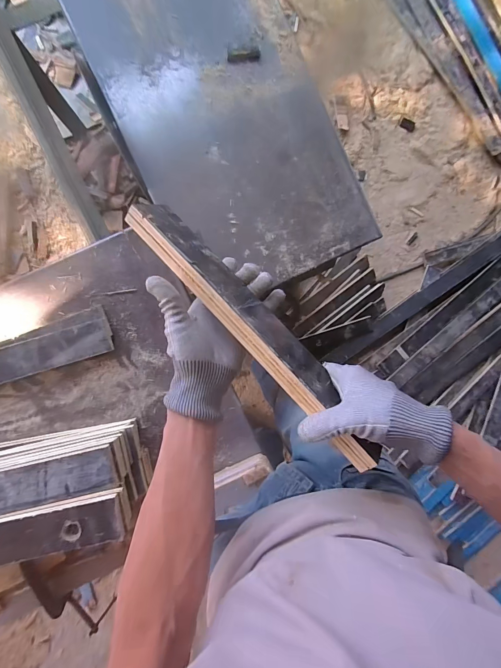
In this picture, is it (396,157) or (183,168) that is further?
(396,157)

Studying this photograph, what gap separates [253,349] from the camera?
1.185 ft

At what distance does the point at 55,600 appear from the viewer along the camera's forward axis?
1.875 ft

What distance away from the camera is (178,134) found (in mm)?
614

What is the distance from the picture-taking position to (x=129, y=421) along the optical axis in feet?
2.01

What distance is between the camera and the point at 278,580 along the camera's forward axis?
0.938 ft

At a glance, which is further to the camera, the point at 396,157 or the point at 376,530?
the point at 396,157

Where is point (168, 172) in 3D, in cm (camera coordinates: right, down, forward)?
(-15.7, -31.1, 61.4)

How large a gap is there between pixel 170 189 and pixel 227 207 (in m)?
0.12

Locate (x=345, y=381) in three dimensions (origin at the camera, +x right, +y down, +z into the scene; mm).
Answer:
(106, 53, 357)

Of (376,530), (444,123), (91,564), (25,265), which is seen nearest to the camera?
(376,530)

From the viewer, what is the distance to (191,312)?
0.38 metres

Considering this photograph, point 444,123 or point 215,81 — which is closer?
point 215,81

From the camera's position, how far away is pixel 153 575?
304mm

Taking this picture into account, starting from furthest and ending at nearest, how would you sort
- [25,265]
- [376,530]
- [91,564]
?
[25,265], [91,564], [376,530]

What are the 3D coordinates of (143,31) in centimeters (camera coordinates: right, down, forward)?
(-19.9, -56.5, 59.4)

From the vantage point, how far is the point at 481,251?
1.35 metres

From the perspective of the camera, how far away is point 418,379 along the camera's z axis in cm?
135.7

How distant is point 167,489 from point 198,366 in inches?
5.20

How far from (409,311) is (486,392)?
493mm

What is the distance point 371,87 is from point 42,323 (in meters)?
1.50

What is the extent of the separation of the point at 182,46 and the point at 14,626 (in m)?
2.23

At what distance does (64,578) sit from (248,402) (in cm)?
93.8
